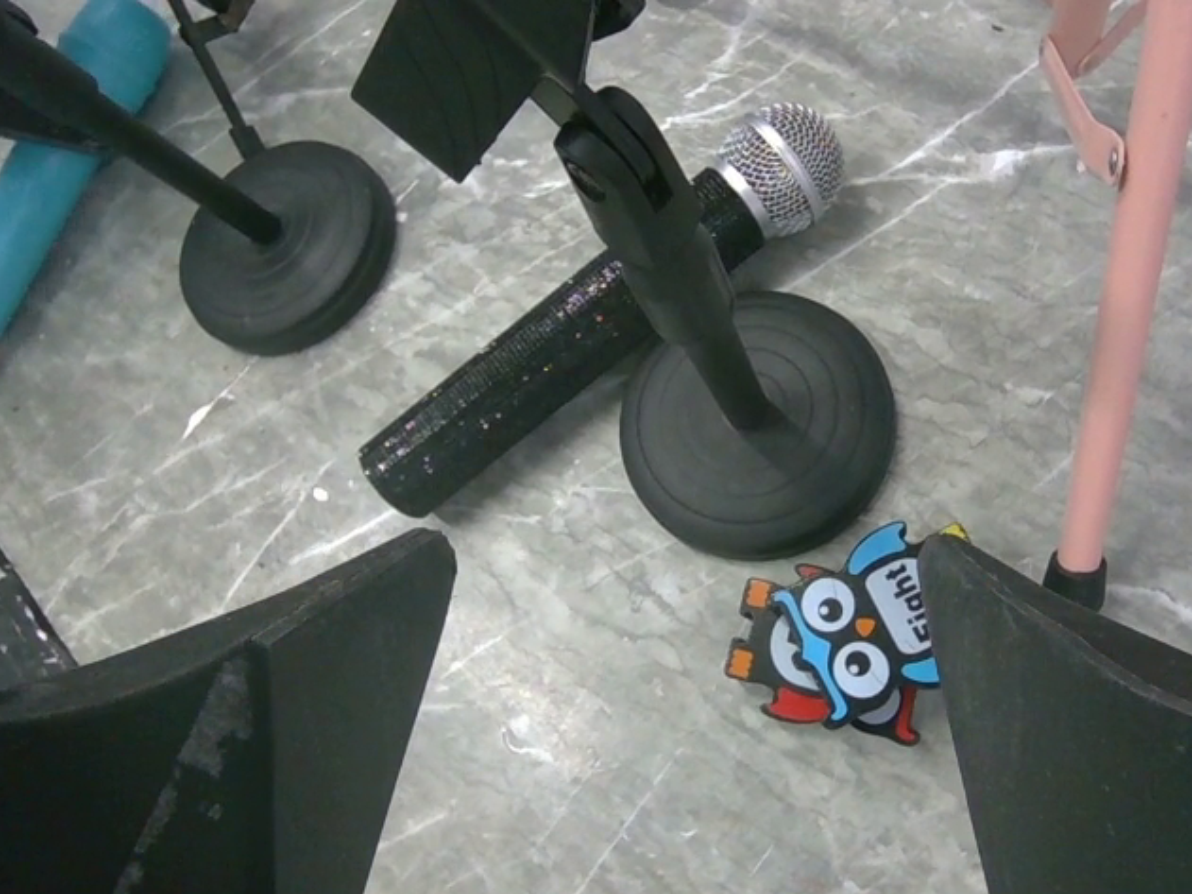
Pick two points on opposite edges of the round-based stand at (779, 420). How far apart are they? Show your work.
Physical size: about 10.7 cm
Opposite edges: (643, 504), (878, 360)
Apparent size = sqrt((878 - 643)^2 + (504 - 360)^2) = 276 px
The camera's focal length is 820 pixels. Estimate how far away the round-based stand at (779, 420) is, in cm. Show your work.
Distance = focal length * physical size / apparent size = 820 * 10.7 / 276 = 31.8 cm
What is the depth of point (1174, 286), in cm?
31.2
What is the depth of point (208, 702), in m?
0.082
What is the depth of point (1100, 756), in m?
0.081
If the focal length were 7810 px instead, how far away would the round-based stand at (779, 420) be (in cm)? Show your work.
Distance = focal length * physical size / apparent size = 7810 * 10.7 / 276 = 302.8 cm
